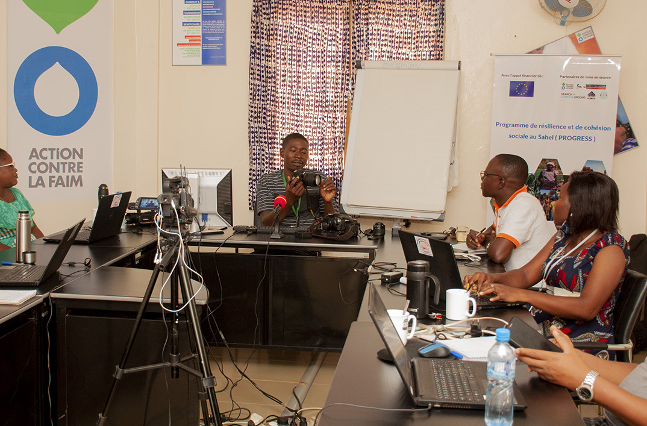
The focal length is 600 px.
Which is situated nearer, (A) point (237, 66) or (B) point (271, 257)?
(B) point (271, 257)

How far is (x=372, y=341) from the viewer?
187cm

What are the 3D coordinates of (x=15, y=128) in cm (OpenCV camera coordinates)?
(-249, -68, 478)

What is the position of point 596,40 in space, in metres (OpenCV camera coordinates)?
(2.15, -1.37, 4.75)

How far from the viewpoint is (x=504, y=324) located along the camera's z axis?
6.70 feet

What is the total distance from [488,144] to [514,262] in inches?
75.3

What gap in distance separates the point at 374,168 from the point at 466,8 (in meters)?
1.52

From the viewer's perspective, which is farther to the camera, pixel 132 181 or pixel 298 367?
pixel 132 181

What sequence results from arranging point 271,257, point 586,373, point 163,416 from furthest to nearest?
point 271,257 > point 163,416 > point 586,373

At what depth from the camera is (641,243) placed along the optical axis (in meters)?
4.57

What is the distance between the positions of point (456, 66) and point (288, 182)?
6.21 ft

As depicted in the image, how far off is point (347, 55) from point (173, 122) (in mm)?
1656

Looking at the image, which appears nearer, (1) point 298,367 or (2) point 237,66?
(1) point 298,367

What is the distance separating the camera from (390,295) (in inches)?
96.8

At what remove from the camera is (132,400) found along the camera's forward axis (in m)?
2.49

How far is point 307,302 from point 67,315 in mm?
1618

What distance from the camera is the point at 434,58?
4947mm

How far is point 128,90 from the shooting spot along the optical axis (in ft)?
17.2

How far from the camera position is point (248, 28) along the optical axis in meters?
5.18

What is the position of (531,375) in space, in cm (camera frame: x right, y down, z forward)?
(56, 44, 164)

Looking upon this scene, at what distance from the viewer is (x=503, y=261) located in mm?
3187

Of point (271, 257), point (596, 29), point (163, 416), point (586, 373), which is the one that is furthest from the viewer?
point (596, 29)

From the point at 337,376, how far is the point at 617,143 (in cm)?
404
